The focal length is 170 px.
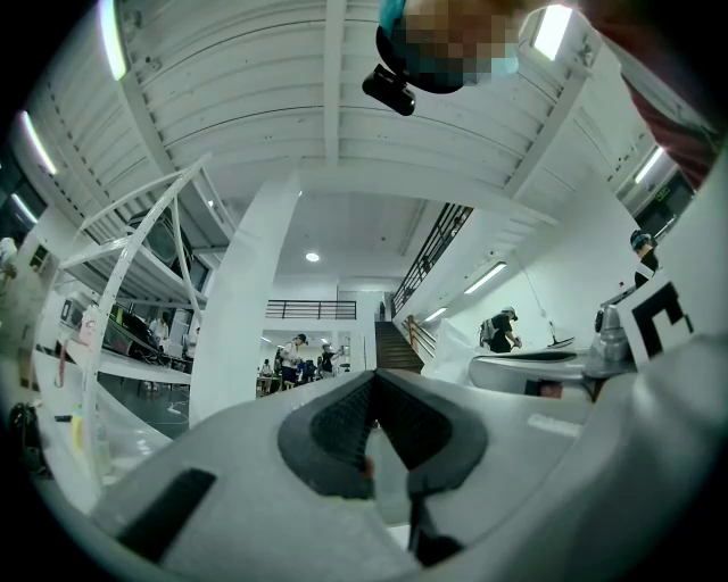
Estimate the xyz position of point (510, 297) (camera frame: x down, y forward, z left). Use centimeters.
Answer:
(19.1, 283.6, -285.9)

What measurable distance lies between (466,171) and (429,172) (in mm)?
457

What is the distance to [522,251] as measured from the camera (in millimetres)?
2530

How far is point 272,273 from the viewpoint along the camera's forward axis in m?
0.99

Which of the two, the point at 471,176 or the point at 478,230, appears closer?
the point at 471,176

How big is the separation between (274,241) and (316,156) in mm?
1112

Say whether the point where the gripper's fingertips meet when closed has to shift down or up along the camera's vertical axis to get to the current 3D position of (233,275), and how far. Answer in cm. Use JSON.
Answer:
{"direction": "up", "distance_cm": 11.5}

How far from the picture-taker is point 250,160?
1.34 metres

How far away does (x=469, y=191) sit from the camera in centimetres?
153.9

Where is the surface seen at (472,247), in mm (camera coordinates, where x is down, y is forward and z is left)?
(-640, 2423, -1672)

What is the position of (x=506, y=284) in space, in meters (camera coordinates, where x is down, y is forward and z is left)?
(-0.060, 2.929, -2.850)

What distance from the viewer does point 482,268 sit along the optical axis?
3107mm

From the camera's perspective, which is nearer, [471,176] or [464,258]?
[471,176]

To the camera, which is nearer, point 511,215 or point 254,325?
point 254,325

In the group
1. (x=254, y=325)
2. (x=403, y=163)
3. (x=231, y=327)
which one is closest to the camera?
(x=231, y=327)

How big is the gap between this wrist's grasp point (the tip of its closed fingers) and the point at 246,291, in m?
0.91

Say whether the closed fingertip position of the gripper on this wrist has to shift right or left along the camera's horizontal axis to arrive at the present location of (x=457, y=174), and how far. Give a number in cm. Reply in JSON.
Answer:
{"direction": "right", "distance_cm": 98.8}

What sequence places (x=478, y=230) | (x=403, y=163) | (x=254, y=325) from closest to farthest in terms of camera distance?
(x=254, y=325), (x=403, y=163), (x=478, y=230)

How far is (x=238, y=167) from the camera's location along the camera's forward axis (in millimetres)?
1350

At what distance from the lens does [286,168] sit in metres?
1.22

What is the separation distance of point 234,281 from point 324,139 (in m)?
1.41

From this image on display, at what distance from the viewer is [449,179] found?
1.52 meters

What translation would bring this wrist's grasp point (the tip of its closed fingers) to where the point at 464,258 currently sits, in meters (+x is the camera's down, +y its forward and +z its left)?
(-0.553, 2.578, -1.671)

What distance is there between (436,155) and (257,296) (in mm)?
1954

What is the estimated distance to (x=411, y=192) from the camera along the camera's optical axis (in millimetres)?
1486

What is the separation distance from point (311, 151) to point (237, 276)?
143.7 cm

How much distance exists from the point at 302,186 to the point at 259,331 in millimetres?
1324
